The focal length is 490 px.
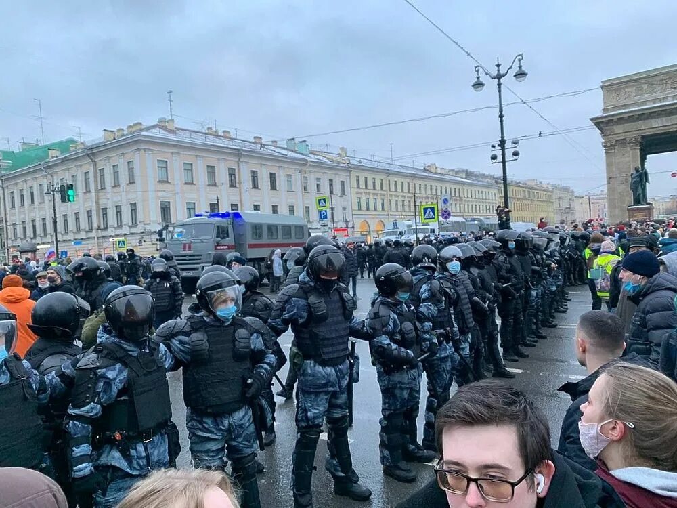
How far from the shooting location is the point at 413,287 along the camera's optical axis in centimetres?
557

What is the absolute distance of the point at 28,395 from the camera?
110 inches

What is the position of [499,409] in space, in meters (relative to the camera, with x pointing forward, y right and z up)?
(1.43, 0.47, -0.45)

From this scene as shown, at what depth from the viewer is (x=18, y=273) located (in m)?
11.0

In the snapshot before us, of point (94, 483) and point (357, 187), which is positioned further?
point (357, 187)

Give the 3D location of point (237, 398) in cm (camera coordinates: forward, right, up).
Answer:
(347, -71, -102)

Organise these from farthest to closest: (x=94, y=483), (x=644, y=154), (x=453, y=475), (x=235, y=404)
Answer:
(x=644, y=154)
(x=235, y=404)
(x=94, y=483)
(x=453, y=475)

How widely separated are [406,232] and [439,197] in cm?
2681

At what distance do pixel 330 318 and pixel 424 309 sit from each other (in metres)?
1.41

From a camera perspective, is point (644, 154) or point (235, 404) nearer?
point (235, 404)

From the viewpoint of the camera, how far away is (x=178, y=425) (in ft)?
19.5

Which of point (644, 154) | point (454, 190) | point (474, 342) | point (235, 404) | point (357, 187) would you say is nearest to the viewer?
point (235, 404)

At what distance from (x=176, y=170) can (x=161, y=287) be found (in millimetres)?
32975

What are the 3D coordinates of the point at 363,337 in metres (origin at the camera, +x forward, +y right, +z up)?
(4.57, 0.23, -0.78)

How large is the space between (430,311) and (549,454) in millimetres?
3878

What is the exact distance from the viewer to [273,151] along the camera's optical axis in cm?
4941

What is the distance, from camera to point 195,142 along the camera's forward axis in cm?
4084

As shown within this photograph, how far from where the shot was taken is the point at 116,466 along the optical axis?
291 centimetres

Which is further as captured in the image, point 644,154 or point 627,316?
point 644,154

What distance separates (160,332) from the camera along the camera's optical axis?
3395 mm

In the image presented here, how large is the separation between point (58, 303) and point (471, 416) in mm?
3360

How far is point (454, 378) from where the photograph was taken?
6586 mm

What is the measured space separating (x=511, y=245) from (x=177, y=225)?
1824 cm
